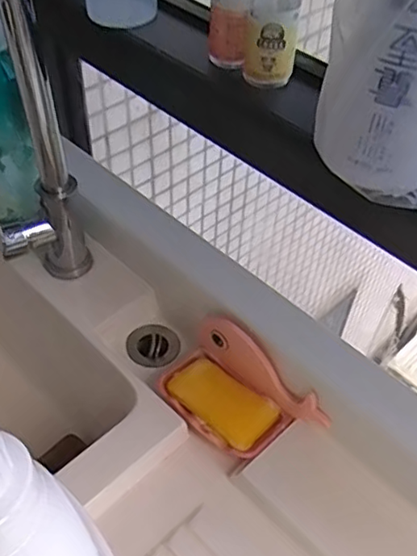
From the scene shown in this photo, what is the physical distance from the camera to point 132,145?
3.730ft

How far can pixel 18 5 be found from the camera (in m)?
0.489

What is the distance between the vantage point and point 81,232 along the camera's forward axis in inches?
26.33

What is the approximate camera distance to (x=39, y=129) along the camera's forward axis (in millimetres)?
565

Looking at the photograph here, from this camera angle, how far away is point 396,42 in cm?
36.7

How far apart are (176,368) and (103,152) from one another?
23.51 inches

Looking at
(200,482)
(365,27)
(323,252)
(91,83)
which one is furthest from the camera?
(323,252)

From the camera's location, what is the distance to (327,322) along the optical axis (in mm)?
2704

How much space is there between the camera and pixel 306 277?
216.1 centimetres

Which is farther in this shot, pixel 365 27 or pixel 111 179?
pixel 111 179

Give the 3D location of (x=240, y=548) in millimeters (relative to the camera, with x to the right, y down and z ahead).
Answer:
(28, 238, 521)

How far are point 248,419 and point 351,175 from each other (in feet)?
0.844

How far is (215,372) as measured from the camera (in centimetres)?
60.7

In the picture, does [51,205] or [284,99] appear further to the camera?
[51,205]

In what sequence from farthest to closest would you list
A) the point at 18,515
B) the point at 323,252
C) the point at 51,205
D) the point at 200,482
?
1. the point at 323,252
2. the point at 51,205
3. the point at 200,482
4. the point at 18,515

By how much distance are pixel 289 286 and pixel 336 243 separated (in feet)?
0.995

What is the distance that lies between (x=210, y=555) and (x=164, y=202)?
89.7 cm

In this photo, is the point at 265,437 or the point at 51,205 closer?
the point at 265,437

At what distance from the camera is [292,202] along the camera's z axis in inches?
68.74

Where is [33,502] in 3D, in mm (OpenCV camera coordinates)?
(-80, 103, 269)

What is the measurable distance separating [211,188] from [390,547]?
1010mm

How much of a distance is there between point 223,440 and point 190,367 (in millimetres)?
88

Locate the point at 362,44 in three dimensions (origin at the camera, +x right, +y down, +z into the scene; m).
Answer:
(0.095, -0.144, 0.375)
